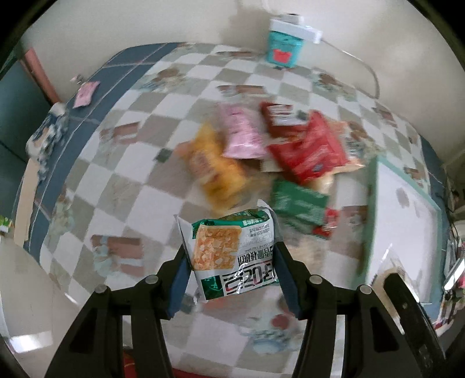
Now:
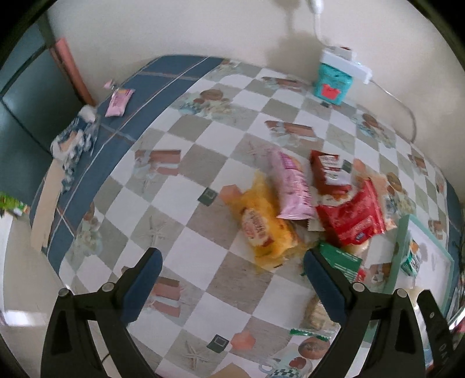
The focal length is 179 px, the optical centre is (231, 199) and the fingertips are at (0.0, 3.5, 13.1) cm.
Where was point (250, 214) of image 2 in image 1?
[197, 155]
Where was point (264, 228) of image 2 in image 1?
[210, 164]
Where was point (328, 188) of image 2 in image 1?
[279, 130]
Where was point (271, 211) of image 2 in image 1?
[217, 151]
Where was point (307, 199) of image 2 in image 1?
[254, 139]
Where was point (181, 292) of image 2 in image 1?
[144, 250]
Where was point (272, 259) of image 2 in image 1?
[226, 200]
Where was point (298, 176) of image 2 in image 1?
[243, 119]
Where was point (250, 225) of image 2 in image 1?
[197, 165]
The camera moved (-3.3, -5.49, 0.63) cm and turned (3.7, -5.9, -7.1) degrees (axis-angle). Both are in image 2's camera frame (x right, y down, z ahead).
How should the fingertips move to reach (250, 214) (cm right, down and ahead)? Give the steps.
Same point in image 1: (197, 155)
Lens distortion: small
Without the rotation = (197, 155) rotated by (-3.7, 5.9, 7.1) degrees = (221, 165)
Parallax in y = 165 - 214 = -49 px
Pixels from centre = 165 - 199 = -34 px
Depth = (focal length · move down - pixels from centre · move ahead) / parallax = (179 · (-5.49) - (-34) · 0.63) / (-49) = (-982.71 - (-21.42)) / (-49) = -961.29 / (-49) = 19.6 cm
Right of the camera = (x - centre x) · depth / focal length = (250 - 231) · 19.6 / 179 = 2.1 cm
Down from the camera = (y - centre y) · depth / focal length = (214 - 199) · 19.6 / 179 = 1.6 cm
Offset = (right, down, depth) - fingertips = (2.1, 1.6, 19.6) - (0.0, 3.5, 13.1) = (2.1, -1.9, 6.5) cm
Between the fingers? no
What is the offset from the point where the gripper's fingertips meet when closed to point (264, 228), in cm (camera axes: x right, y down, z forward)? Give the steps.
Same point in image 1: (210, 164)
Lens distortion: small
Without the rotation = (210, 164) rotated by (-3.7, 5.9, 7.1) degrees = (232, 175)
Parallax in y = 175 - 228 = -53 px
Pixels from centre = 175 - 199 = -24 px
Depth = (focal length · move down - pixels from centre · move ahead) / parallax = (179 · (-5.49) - (-24) · 0.63) / (-53) = (-982.71 - (-15.12)) / (-53) = -967.59 / (-53) = 18.3 cm
Right of the camera = (x - centre x) · depth / focal length = (264 - 231) · 18.3 / 179 = 3.4 cm
Down from the camera = (y - centre y) · depth / focal length = (228 - 199) · 18.3 / 179 = 3.0 cm
Offset = (right, down, depth) - fingertips = (3.4, 3.0, 18.3) - (0.0, 3.5, 13.1) = (3.4, -0.5, 5.2) cm
Between the fingers? no
